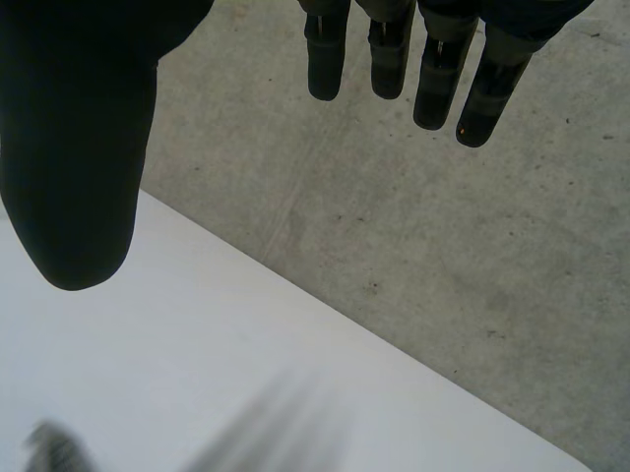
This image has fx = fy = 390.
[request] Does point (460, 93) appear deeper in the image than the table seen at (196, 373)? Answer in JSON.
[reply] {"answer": true}
